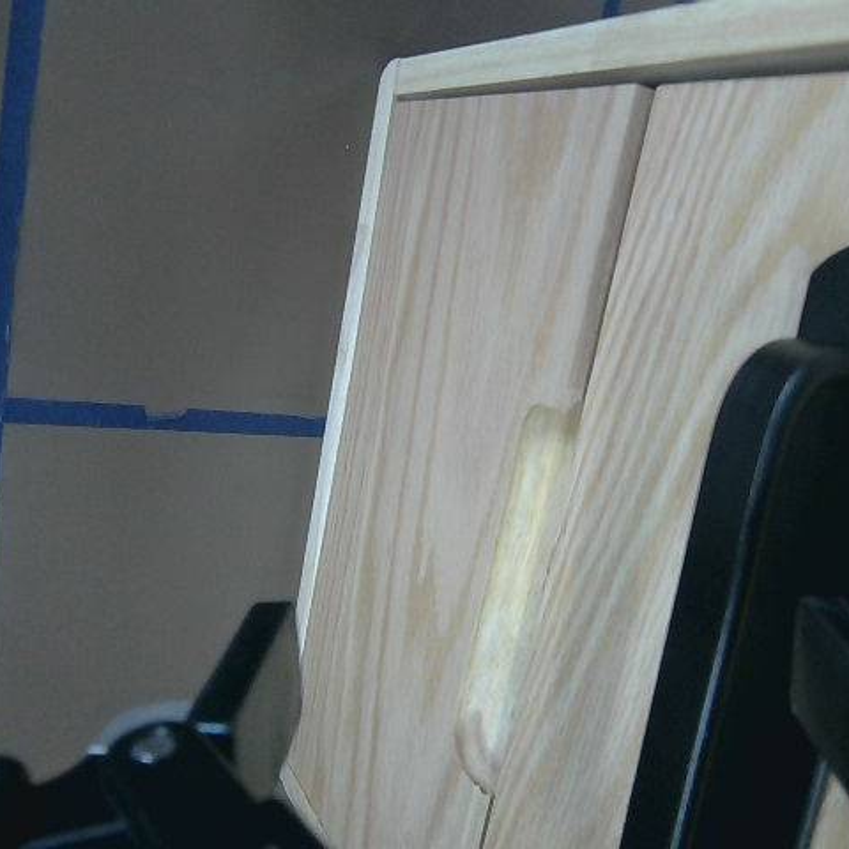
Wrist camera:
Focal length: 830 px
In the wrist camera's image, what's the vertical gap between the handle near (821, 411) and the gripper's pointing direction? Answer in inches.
up 1.6
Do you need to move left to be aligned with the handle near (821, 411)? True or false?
False.
